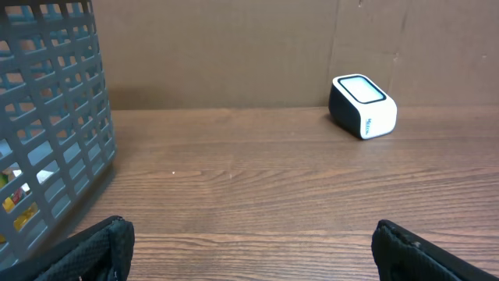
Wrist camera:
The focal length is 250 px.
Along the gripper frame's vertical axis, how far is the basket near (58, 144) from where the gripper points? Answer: 4.3 centimeters down
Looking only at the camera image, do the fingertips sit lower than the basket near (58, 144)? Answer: yes
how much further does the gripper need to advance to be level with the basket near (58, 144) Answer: 15.5 centimeters
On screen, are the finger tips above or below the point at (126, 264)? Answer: above
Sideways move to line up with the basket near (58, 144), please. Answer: 19.4 centimeters to the left
